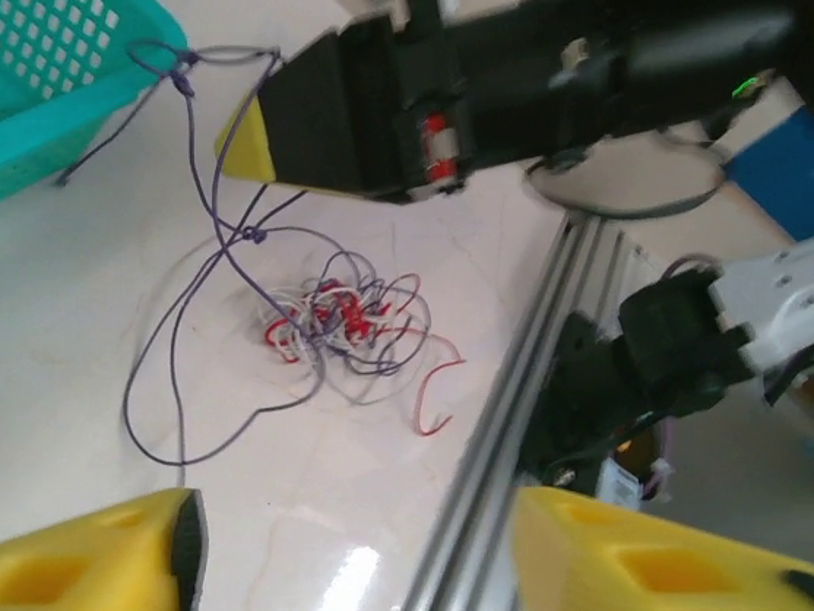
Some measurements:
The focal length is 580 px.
**To keep clear of the small knot at (253, 234), which way should the gripper head, right or left, from the camera's view?
Options: left | right**
right

**Which way does the teal basket at (6, 69) travel if it's shoved outward, away from the photo's middle, left or right?
Options: right | left**
left

**Someone who gets it right says the small knot at (253, 234) is on which side of the gripper in the camera view, right or left?
Options: left | right**
left

